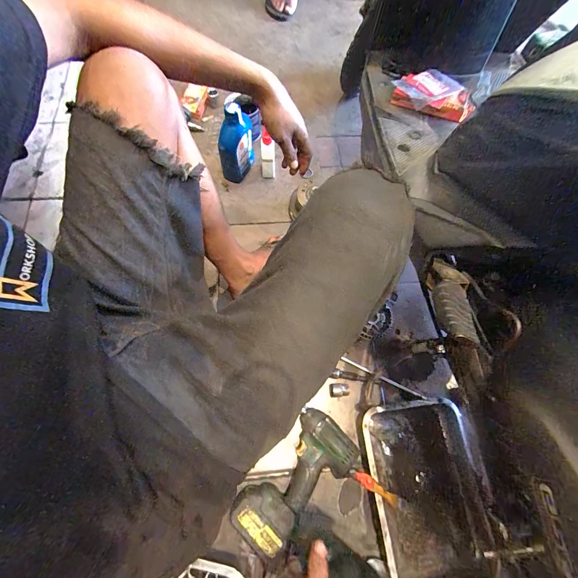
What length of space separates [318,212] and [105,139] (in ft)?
0.854

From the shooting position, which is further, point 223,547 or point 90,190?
point 223,547

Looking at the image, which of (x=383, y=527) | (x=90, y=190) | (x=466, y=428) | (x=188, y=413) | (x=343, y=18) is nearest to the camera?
(x=188, y=413)

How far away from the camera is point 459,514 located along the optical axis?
595 mm

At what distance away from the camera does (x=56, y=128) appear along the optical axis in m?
0.962

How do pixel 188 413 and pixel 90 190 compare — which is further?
pixel 90 190

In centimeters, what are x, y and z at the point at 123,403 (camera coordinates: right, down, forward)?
(-16.3, 11.2, 28.9)

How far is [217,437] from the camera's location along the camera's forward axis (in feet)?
0.955

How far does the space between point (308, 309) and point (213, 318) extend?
0.370ft

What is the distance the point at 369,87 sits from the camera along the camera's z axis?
2.144ft

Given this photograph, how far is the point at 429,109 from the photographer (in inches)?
21.61

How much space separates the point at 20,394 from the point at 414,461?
68.0 centimetres

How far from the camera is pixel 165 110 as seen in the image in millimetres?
366

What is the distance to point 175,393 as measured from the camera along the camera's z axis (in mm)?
303

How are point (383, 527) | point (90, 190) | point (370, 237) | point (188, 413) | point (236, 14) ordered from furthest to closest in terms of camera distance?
point (236, 14) > point (383, 527) > point (90, 190) > point (188, 413) > point (370, 237)

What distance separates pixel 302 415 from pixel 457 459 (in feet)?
1.113

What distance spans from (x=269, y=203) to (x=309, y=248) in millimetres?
671

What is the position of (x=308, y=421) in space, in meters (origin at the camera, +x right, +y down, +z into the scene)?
(0.039, 0.271, 0.603)

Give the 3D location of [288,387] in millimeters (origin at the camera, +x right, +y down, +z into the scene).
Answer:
(-1, 92, 274)

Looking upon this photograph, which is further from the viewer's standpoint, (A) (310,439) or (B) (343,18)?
(B) (343,18)

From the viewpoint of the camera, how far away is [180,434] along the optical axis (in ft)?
0.948

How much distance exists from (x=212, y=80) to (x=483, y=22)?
48.3cm

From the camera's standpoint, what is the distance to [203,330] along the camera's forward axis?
12.45 inches
